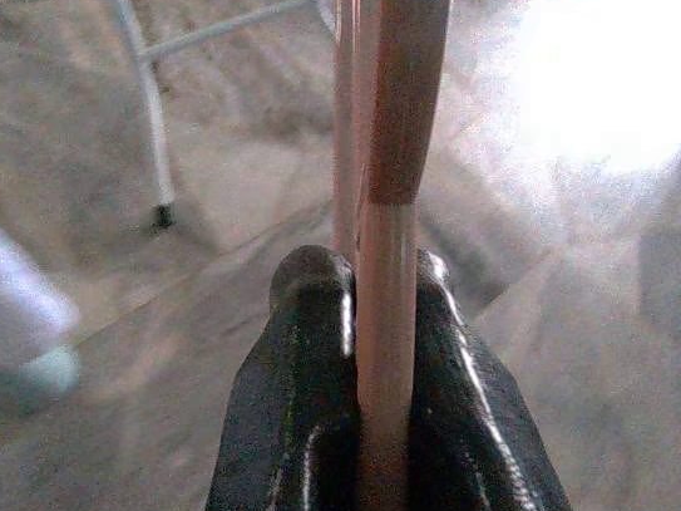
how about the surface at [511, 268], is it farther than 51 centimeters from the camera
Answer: Yes
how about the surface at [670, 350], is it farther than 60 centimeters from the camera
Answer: Yes
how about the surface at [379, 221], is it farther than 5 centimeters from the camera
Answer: Yes
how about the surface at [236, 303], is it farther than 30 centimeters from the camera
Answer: Yes
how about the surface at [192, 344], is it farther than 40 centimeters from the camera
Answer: Yes
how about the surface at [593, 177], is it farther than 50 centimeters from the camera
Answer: Yes
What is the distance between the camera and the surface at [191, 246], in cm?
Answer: Roughly 77.4 centimeters
